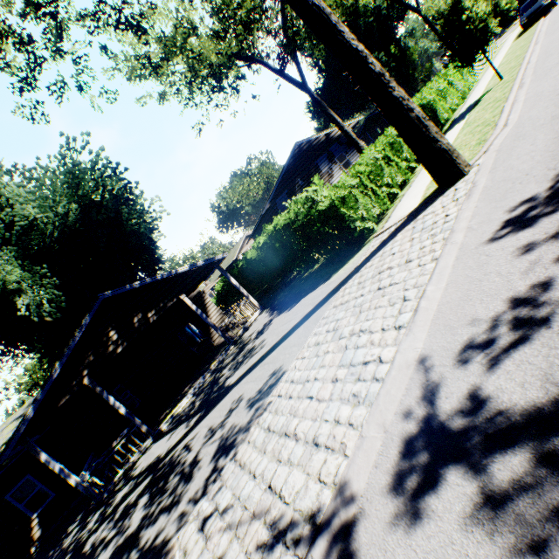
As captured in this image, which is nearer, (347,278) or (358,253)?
(347,278)

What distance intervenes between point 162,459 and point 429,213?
1077 cm

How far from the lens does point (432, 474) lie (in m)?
2.53

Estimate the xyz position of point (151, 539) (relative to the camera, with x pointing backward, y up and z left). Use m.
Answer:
(-5.52, -5.13, 2.53)

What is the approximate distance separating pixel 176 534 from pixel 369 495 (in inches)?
166

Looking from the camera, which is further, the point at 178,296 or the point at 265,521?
the point at 178,296

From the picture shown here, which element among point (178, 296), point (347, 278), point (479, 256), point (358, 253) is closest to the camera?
point (479, 256)

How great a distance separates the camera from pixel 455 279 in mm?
4469

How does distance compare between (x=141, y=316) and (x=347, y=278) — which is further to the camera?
(x=141, y=316)

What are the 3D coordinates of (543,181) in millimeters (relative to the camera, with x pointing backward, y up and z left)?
(-4695, 1651, -4439)

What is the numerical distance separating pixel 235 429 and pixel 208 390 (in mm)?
5038

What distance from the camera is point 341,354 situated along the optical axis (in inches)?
207

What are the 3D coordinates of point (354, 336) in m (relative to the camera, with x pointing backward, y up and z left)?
(-5.40, -1.11, -1.44)

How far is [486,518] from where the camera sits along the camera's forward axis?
2037mm

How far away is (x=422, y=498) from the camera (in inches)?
96.3

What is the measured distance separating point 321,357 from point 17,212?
24.6m

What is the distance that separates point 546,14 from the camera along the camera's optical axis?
68.0 feet

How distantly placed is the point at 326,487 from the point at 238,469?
7.68ft

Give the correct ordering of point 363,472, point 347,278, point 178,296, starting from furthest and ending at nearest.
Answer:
point 178,296 → point 347,278 → point 363,472

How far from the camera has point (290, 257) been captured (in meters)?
13.9

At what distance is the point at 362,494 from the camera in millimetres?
2881

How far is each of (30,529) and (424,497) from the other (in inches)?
728

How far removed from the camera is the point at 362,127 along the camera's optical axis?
6581cm
